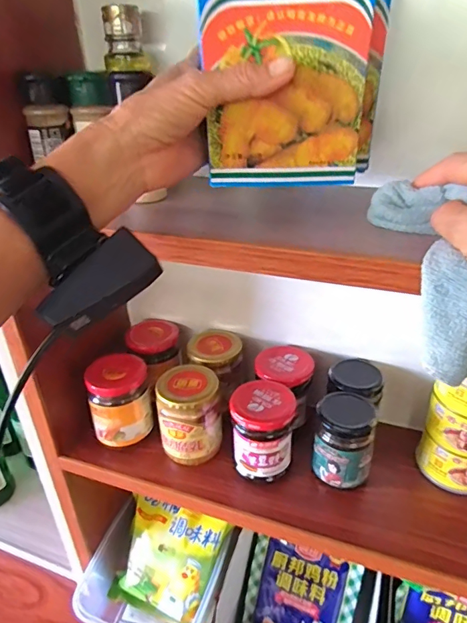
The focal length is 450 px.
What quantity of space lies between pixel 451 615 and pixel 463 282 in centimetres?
42.9

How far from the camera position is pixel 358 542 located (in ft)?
1.459

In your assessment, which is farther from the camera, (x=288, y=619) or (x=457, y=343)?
(x=288, y=619)

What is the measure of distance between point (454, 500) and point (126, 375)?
361 mm

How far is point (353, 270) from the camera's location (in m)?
0.276

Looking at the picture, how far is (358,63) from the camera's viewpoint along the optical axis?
279 mm

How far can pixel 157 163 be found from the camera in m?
0.287

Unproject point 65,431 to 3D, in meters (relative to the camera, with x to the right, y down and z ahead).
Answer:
(-0.186, 0.133, 0.497)

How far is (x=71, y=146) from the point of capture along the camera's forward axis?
0.259 meters

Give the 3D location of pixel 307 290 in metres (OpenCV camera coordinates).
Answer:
(0.086, -0.024, 0.520)

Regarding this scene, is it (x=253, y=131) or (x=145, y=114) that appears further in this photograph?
(x=253, y=131)

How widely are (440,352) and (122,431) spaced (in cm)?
34.9

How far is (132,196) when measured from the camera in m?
0.290

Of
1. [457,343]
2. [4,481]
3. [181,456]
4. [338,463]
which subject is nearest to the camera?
[457,343]

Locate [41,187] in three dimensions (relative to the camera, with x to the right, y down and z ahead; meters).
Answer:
(-0.104, -0.067, 0.243)

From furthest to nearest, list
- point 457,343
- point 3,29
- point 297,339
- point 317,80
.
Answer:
point 297,339 → point 3,29 → point 317,80 → point 457,343

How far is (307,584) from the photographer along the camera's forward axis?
1.838 feet

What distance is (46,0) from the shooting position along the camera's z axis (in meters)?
0.391

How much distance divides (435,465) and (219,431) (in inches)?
8.73

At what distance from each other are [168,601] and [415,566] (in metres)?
0.329

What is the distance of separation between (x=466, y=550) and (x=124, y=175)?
443 mm

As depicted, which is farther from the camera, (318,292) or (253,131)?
(318,292)

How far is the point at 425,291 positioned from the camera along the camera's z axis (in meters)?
0.256
